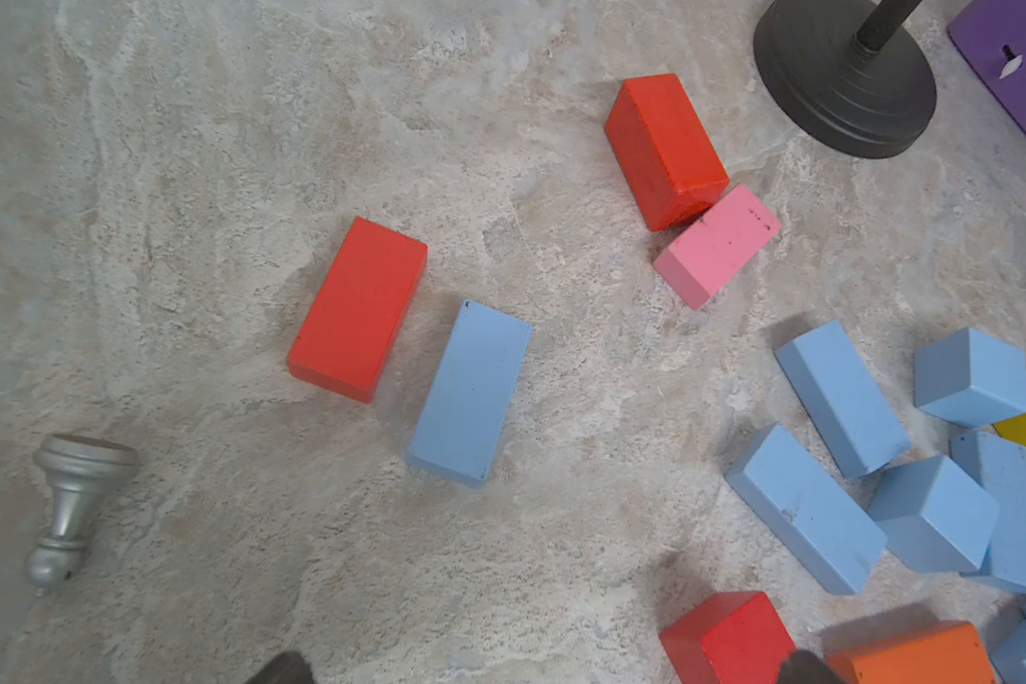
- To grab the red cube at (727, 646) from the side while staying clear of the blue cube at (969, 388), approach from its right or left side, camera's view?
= left
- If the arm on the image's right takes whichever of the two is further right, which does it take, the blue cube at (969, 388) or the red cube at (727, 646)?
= the blue cube
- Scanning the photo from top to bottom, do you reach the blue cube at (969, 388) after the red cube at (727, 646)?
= no
